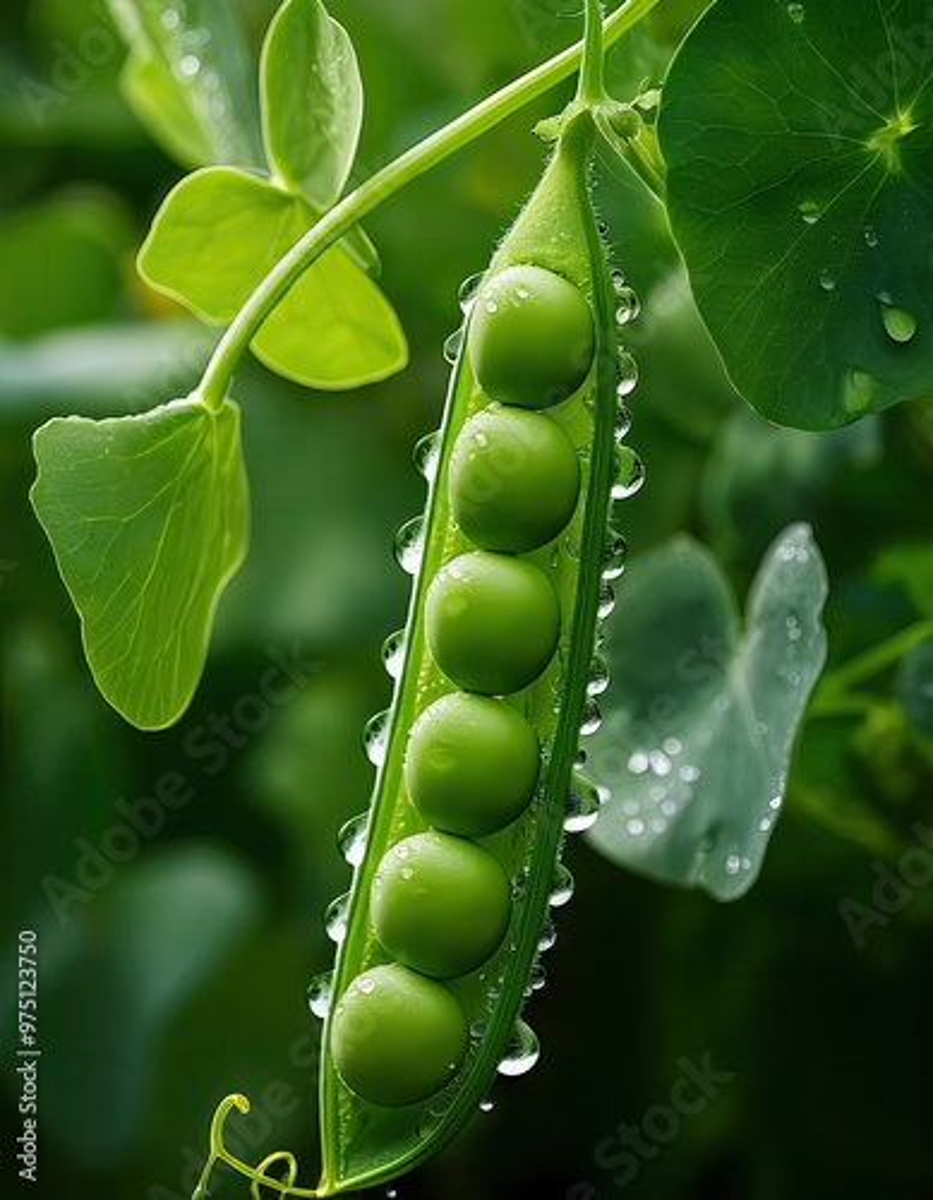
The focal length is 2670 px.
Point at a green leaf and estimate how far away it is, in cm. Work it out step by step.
Location: (703, 714)
Edges: (665, 882), (790, 526)
Apparent size = sqrt((790 - 665)^2 + (882 - 526)^2) = 377 px
True size ≈ 3.1 cm
Depth = focal length * true size / apparent size = 2670 * 3.1 / 377 = 22.0 cm
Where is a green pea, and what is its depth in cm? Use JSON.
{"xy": [396, 1035], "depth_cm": 16.2}
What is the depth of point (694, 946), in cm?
24.6
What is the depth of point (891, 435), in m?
0.236
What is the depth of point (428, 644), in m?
0.164
